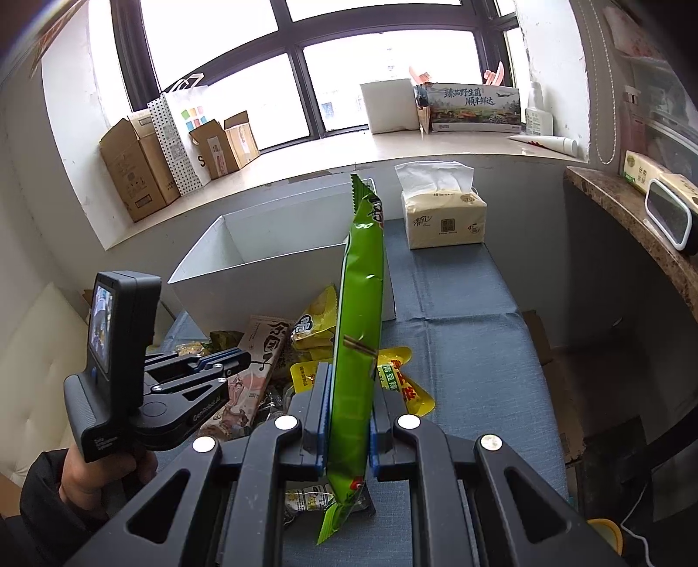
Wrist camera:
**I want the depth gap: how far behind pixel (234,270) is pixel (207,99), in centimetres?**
46 centimeters

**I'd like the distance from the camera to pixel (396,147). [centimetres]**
54 centimeters

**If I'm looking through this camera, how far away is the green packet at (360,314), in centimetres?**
9 centimeters

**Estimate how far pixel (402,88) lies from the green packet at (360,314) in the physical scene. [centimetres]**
85 centimeters

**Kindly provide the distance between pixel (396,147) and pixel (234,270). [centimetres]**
47 centimeters

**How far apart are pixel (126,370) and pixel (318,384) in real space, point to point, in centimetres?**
11 centimeters

